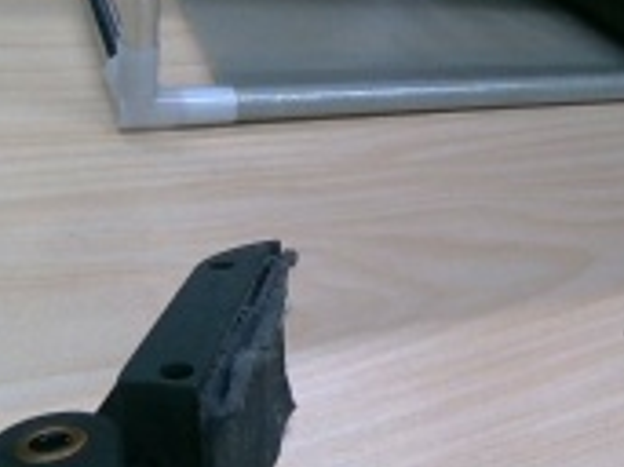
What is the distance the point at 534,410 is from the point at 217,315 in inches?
4.91

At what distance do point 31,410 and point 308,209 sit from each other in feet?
0.312

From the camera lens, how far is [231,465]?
77mm

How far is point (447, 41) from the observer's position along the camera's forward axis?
31.6cm

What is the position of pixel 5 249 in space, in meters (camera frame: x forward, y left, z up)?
(0.205, 0.075, -0.004)

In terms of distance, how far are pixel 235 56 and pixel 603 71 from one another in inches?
5.80

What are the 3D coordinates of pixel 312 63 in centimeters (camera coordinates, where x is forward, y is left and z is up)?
(28.5, -0.1, 6.0)

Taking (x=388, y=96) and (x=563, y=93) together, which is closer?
(x=388, y=96)

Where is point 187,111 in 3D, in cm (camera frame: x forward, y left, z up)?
(24.9, 3.7, 3.7)

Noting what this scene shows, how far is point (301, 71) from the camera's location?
0.913 feet

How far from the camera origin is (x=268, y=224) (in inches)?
8.90

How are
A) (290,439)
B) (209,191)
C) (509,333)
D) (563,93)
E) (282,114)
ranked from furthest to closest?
(563,93), (282,114), (209,191), (509,333), (290,439)

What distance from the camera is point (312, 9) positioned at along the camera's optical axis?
0.318 metres

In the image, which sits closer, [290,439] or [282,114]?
[290,439]

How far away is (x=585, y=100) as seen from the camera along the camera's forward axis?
306 millimetres

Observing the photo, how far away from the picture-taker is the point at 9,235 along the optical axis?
0.209 metres

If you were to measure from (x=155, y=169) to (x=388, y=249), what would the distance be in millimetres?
72

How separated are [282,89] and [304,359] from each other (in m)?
0.105

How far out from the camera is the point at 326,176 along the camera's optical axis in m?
0.247

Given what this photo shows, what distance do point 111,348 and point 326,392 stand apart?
0.050 m

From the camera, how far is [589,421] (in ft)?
0.614

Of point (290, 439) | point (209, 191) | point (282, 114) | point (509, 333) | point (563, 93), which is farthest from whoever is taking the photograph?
point (563, 93)

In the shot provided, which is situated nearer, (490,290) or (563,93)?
(490,290)
